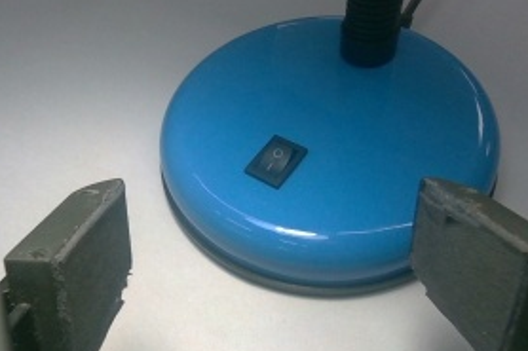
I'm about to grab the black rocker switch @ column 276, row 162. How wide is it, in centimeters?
1.5 centimeters
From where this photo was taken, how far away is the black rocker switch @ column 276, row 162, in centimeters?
15.7 centimeters
